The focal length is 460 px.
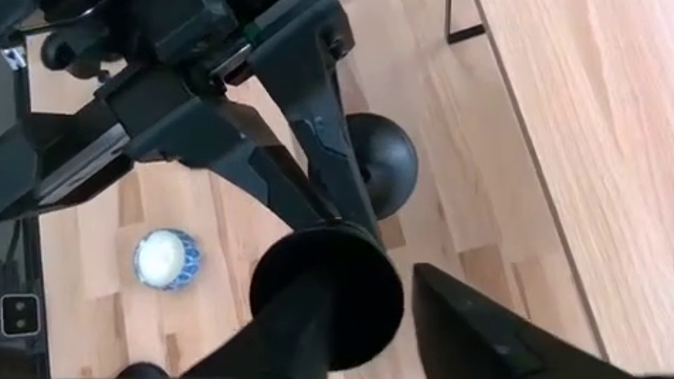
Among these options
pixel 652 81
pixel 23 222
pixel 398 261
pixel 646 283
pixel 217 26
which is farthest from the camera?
pixel 23 222

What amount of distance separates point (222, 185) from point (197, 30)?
38.1cm

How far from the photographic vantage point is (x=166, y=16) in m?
0.13

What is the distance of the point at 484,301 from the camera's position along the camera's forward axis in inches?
3.24

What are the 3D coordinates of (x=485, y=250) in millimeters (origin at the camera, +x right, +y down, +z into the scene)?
(141, 58, 433)

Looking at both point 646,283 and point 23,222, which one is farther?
point 23,222

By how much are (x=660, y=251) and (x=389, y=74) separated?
0.30 metres

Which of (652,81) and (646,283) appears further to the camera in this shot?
(652,81)

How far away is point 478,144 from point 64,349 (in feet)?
1.60

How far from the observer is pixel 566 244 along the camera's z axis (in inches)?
11.25

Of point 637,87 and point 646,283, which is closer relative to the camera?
point 646,283

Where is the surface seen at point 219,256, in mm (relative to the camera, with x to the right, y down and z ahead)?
(-124, 70, 480)

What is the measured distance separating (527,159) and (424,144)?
99 millimetres

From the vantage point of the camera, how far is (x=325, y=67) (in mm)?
138

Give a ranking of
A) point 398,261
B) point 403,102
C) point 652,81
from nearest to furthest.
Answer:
1. point 652,81
2. point 398,261
3. point 403,102

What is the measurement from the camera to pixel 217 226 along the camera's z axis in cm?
48.8

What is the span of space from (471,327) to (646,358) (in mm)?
259

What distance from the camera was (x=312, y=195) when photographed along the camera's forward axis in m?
0.15

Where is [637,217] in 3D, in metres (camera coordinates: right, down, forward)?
(0.184, 0.017, 0.280)

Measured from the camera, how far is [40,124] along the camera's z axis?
14.4 cm

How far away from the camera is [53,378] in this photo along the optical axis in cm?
48.2

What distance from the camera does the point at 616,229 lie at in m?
0.28

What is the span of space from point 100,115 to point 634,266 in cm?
29.4
